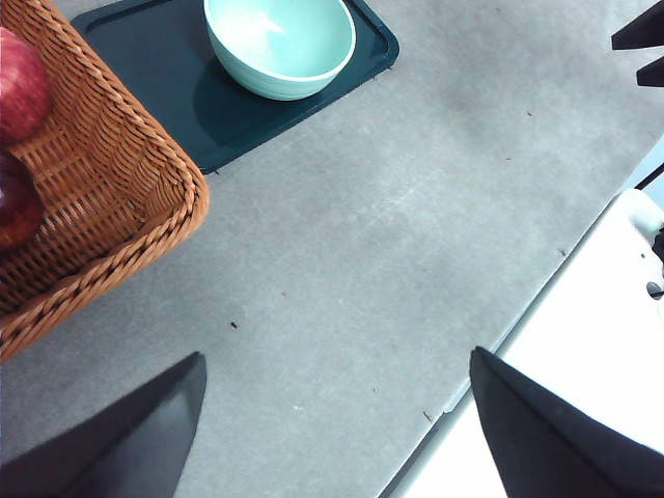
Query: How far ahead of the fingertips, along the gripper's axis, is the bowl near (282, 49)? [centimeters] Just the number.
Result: 36.6
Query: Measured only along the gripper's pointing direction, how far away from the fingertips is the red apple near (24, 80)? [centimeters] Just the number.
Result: 18.8
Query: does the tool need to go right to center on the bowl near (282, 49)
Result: no
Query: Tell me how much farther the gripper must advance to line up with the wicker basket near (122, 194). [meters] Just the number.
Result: 0.219
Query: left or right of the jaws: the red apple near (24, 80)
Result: left
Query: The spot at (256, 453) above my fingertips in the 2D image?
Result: no
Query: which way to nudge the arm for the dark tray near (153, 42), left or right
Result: left
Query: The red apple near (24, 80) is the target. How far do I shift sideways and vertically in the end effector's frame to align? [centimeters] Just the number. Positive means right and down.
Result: -18.6, -6.7
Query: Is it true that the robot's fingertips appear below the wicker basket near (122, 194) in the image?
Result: yes
